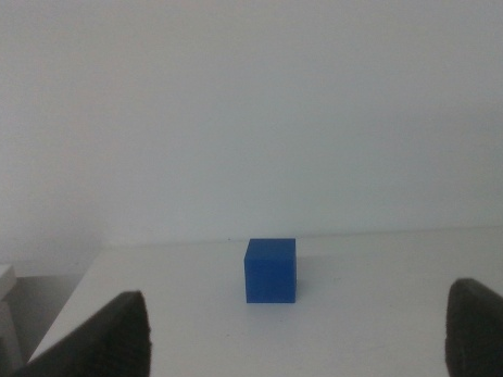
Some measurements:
**Before the grasp: does the blue cube at column 269, row 256 fit within a 3.2 cm grip aperture?
a) No b) Yes**
a

**Need depth of the blue cube at column 269, row 256 from the camera.
a) 108.5 cm b) 23.3 cm c) 50.3 cm d) 10.8 cm**
c

